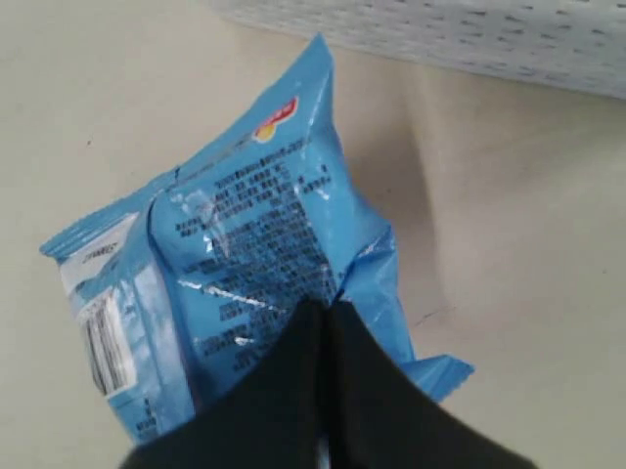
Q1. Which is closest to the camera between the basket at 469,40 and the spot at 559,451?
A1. the basket at 469,40

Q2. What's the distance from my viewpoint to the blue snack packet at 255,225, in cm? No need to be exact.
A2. 12 cm

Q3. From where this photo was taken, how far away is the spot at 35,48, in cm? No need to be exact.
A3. 22 cm

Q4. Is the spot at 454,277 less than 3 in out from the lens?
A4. no

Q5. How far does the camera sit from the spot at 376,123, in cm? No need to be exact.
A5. 18 cm

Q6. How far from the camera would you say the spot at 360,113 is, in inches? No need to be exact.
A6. 7 in

